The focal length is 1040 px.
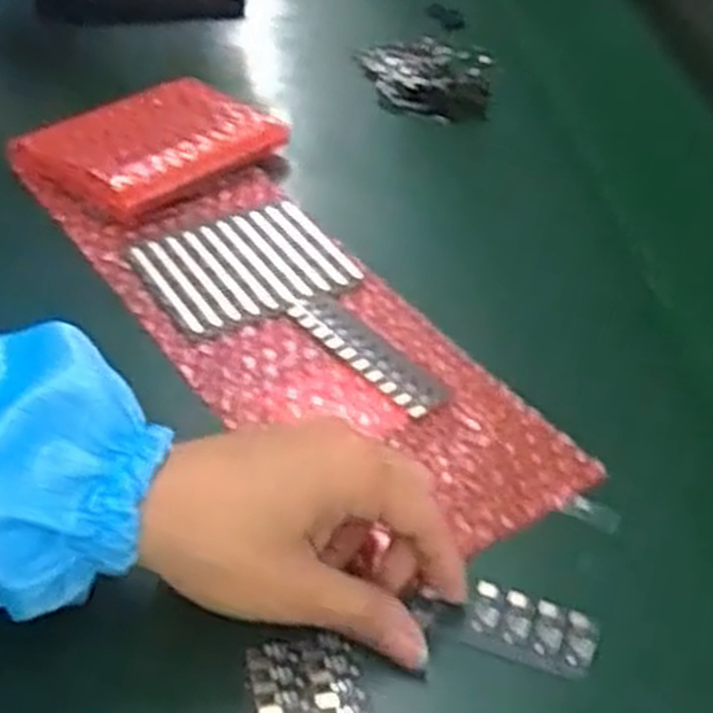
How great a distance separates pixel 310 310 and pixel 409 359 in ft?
0.19

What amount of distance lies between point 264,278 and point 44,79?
1.161ft

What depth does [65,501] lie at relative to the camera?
33.0 centimetres

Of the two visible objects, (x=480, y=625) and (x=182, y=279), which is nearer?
(x=480, y=625)

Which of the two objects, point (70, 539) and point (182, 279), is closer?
point (70, 539)

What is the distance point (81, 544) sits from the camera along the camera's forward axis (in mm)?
329

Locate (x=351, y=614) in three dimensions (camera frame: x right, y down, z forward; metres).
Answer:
(-0.002, 0.090, 0.359)

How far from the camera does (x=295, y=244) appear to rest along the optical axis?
55.2 cm

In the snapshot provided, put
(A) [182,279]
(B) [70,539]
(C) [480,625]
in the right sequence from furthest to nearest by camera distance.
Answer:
(A) [182,279]
(C) [480,625]
(B) [70,539]

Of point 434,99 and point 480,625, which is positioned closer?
point 480,625

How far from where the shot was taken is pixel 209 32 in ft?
2.55

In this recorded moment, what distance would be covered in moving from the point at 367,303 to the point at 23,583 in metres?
0.24

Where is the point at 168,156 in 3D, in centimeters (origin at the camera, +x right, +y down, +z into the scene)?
(-10.2, -10.8, 57.5)

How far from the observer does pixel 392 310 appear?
1.686 feet

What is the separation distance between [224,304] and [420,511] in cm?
20.0

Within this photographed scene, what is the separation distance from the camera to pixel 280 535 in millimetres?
335

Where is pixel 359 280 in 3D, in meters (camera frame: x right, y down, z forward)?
(0.002, -0.038, 0.530)

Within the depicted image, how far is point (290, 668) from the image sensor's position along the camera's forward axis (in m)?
0.36

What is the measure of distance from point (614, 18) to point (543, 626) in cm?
63.4

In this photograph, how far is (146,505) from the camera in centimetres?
33.6

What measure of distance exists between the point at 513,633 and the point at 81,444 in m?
0.17

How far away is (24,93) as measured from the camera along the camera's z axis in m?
0.78

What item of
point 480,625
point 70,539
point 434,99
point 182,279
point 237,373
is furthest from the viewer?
point 434,99
